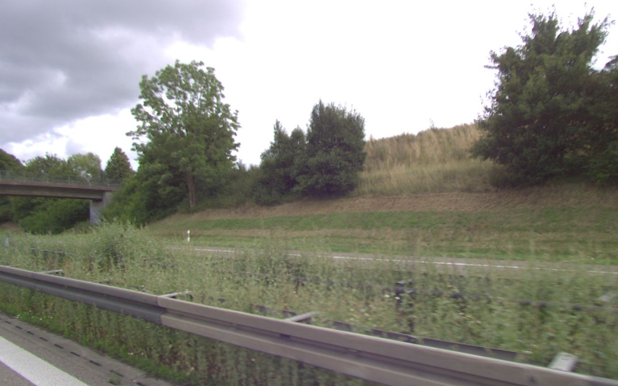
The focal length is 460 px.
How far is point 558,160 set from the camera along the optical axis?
20376 millimetres

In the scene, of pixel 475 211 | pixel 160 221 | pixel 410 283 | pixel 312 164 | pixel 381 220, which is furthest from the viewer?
pixel 160 221

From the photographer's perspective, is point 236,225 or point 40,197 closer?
point 236,225

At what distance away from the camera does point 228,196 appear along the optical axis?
3798cm

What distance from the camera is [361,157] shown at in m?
29.8

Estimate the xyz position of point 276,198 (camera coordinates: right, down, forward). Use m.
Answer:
(-2.23, 0.40, 32.82)

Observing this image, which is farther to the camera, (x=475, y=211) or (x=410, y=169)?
(x=410, y=169)

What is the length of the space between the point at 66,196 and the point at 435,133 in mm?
50754

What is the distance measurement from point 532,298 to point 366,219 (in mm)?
21211

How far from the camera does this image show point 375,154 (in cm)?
3572

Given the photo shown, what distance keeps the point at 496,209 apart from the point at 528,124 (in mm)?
3952

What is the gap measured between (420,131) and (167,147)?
19702 mm

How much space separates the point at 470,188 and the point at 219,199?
21.7m

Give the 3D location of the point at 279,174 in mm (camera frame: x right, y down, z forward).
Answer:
(-2037, -1235, 32141)

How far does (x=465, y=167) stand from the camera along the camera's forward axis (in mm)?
25254

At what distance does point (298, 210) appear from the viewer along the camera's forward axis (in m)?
30.6

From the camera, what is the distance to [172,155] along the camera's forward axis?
3916 cm

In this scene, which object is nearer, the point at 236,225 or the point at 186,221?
the point at 236,225

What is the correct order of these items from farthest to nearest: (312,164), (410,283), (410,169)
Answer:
1. (410,169)
2. (312,164)
3. (410,283)

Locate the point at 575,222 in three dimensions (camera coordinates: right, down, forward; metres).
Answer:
(10.40, 1.11, 17.43)

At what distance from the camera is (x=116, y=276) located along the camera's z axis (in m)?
9.92

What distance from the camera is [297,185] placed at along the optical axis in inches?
1187

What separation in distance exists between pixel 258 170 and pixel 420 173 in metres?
16.4
